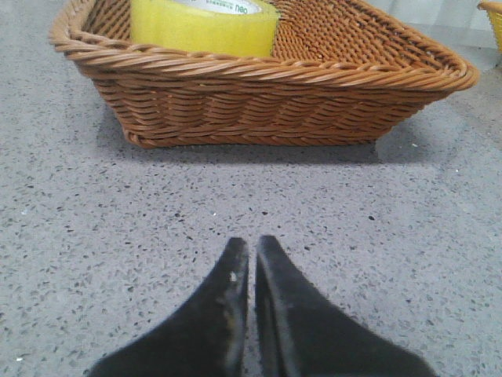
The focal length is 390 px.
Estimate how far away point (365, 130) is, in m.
0.258
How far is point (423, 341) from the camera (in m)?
0.157
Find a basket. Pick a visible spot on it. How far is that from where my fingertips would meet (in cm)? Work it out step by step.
Where the fingertips would meet: at (250, 282), depth ≈ 11.6 cm
Basket: at (267, 93), depth ≈ 20.7 cm
Ahead = object depth - fingertip depth = 20.7 - 11.6 = 9.1 cm
Right of the fingertips ≈ 0.9 cm
Down from the fingertips ≈ -7.5 cm
Total distance = sqrt(ahead^2 + right^2 + down^2) = sqrt(9.1^2 + 0.9^2 + (-7.5)^2) = 11.8 cm
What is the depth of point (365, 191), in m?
0.235
